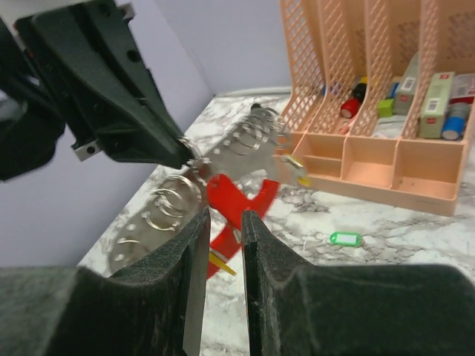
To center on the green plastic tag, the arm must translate right.
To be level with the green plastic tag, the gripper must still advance 5.5 in.
